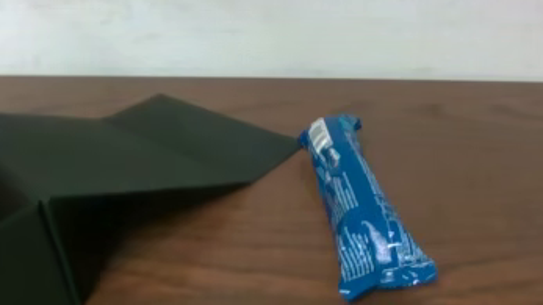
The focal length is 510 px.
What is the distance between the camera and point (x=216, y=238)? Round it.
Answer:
approximately 0.36 meters
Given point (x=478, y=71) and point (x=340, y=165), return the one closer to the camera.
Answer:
point (x=340, y=165)
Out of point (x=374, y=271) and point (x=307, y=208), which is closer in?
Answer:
point (x=374, y=271)
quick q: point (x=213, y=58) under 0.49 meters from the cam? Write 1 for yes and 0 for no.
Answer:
0
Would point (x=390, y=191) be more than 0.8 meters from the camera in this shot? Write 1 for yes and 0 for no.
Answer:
0
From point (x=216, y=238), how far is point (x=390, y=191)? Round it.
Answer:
approximately 0.14 meters
